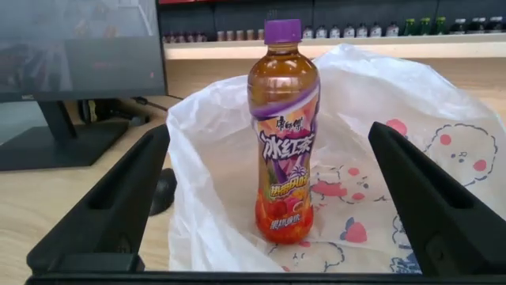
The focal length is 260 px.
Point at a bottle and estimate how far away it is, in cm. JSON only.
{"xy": [283, 77], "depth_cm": 20.5}
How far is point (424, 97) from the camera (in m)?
0.258
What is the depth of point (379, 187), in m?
0.338
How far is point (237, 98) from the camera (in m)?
0.315
